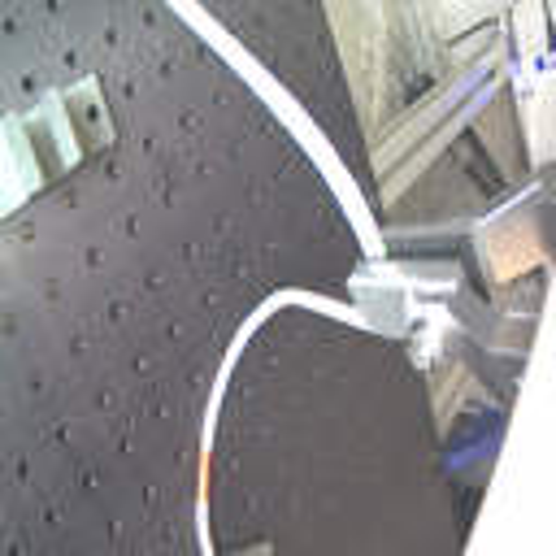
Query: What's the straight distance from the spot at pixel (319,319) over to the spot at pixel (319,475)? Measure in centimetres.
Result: 8.6 centimetres
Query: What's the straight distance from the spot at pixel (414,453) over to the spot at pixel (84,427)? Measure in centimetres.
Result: 28.7 centimetres
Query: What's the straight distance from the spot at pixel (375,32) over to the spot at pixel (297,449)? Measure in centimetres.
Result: 41.7 centimetres
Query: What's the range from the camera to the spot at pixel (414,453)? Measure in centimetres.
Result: 39.1 centimetres
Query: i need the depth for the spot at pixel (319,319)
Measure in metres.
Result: 0.317 metres
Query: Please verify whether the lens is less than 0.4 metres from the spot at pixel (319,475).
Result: yes
